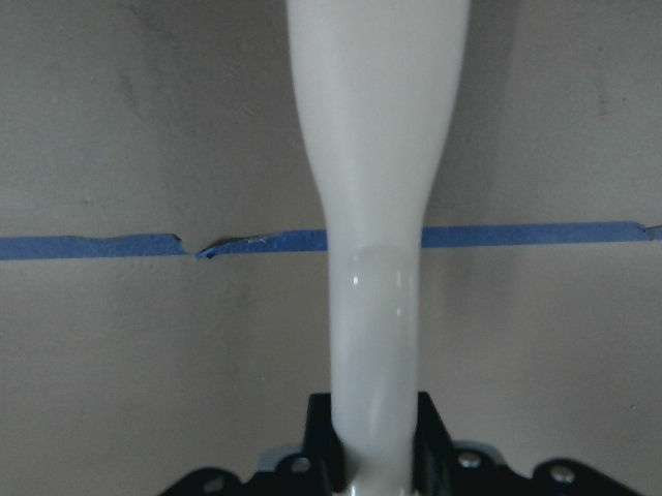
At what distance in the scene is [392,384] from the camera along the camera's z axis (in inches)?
5.08

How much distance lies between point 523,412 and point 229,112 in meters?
0.217

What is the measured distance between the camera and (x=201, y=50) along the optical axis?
0.486 ft

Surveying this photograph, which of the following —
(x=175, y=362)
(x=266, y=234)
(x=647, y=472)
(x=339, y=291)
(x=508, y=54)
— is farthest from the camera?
(x=647, y=472)

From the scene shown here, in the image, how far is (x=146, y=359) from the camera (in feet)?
0.701

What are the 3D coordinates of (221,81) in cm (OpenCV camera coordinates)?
(-3.5, -5.4, 15.4)

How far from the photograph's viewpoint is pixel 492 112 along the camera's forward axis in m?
0.167

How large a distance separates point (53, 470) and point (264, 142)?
212mm

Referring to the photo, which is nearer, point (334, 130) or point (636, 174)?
point (334, 130)

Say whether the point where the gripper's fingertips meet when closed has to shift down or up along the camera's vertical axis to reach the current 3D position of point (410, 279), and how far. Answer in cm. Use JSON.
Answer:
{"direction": "up", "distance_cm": 5.0}

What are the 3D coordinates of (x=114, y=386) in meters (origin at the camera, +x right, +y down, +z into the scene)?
(-0.100, 0.063, 0.221)

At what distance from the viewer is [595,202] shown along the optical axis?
0.191 m

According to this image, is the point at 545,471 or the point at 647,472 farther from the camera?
the point at 647,472

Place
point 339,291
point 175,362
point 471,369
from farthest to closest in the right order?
point 471,369
point 175,362
point 339,291

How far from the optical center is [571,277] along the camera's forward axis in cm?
21.1

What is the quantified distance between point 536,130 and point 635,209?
2.41 inches

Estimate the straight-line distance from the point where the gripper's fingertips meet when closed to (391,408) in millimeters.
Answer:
34

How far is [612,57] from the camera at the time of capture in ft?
0.528

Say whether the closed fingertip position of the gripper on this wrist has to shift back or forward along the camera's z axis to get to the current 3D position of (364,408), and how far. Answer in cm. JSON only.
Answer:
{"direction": "back", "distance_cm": 3.2}

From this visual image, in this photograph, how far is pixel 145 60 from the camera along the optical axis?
0.486ft

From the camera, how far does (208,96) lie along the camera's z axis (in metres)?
0.156

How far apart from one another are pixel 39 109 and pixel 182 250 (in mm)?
66

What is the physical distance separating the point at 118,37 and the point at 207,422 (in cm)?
17.8

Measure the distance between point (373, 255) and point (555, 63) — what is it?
3.85 inches

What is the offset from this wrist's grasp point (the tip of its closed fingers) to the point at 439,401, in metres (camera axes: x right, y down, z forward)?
(0.043, 0.021, 0.087)

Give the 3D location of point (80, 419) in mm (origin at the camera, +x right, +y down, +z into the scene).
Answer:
(-121, 81, 230)
